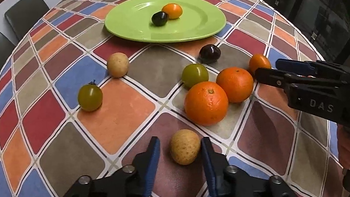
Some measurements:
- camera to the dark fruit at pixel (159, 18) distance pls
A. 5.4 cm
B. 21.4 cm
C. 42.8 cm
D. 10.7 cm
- B.
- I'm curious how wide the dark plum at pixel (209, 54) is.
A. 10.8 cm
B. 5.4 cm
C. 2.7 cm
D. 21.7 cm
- C.
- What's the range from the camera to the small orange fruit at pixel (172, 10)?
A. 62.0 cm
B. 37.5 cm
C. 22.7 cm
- C.
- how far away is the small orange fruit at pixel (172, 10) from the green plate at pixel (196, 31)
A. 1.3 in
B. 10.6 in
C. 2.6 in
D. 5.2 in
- C.
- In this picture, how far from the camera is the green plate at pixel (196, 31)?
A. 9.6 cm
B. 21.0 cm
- B.
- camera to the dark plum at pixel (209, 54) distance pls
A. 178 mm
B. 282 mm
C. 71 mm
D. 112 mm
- A.
